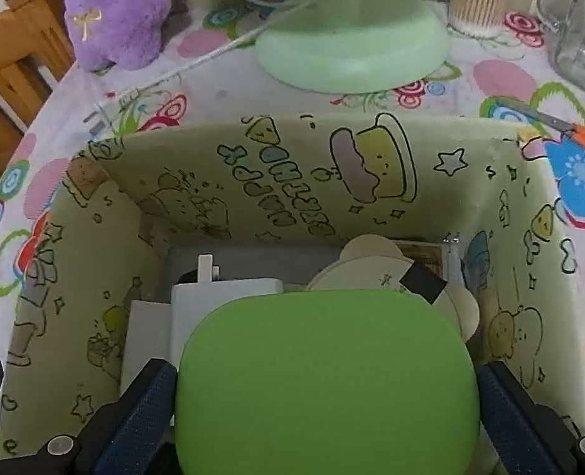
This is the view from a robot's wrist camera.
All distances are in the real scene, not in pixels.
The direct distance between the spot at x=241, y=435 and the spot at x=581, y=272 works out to 207 mm.
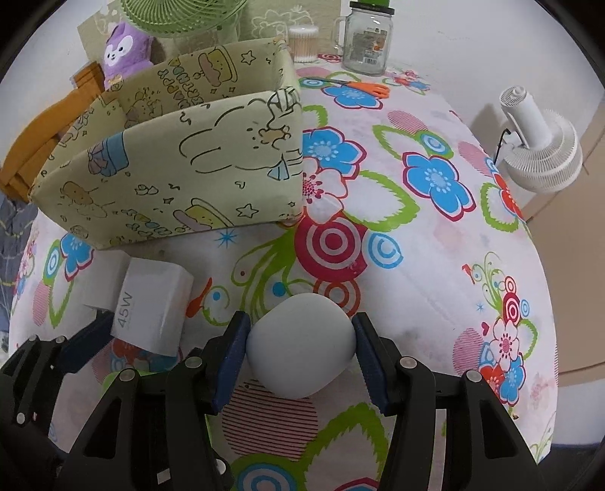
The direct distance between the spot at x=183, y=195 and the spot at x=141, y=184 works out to 26 mm.
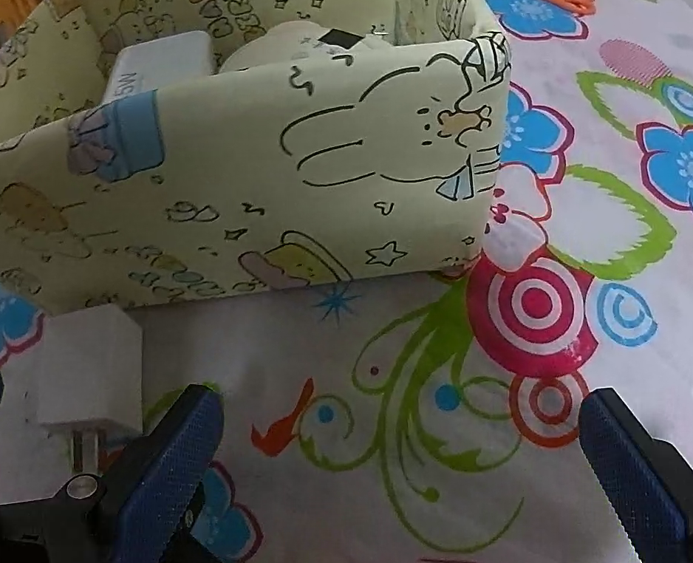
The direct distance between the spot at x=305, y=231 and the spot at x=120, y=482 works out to 87 mm.
